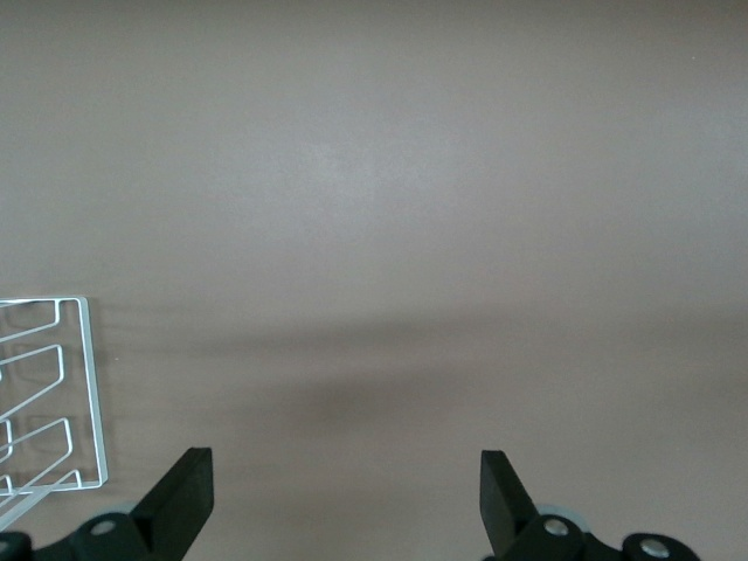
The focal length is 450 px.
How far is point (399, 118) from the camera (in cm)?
51.1
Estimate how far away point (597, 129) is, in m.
0.52
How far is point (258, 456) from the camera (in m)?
0.55
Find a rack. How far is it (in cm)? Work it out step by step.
Location: (54, 397)
Edge pixels: (54, 297), (54, 492)
Span in the image = 492 - 297 = 195 px
Actual span: about 23.1 cm
Distance = focal length * actual span / span in the image = 450 * 23.1 / 195 = 53.3 cm
